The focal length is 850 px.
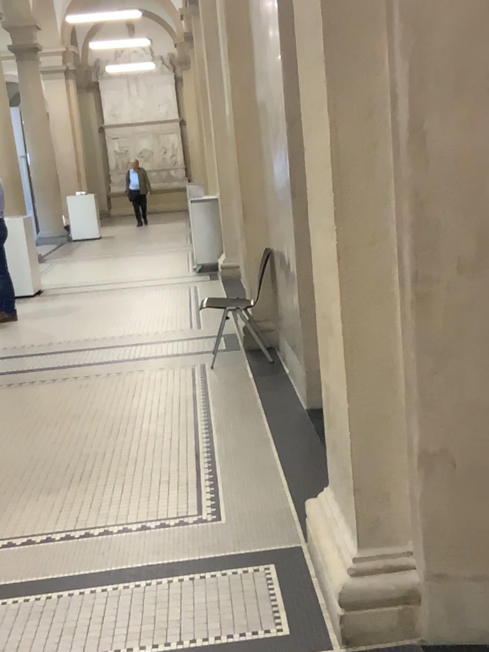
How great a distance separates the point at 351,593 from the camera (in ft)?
8.60

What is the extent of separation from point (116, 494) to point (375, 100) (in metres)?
2.38

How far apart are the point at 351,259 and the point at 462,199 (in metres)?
0.37

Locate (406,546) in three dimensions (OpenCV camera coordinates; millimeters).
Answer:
(510, 691, 2650)

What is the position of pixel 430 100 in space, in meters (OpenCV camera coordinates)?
(0.50, -0.61, 2.28)

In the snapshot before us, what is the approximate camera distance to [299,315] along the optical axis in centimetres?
472

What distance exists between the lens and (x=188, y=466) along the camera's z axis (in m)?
4.29

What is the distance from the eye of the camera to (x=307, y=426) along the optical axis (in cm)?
454

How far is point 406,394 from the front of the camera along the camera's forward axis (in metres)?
2.50

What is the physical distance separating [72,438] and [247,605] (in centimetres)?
221

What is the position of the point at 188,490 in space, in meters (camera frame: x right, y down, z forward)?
(-0.27, 0.77, 3.99)

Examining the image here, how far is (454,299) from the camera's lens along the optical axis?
237 centimetres

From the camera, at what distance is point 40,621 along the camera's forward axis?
2.94 metres

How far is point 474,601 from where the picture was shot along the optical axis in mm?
2552

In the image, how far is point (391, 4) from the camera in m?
2.27
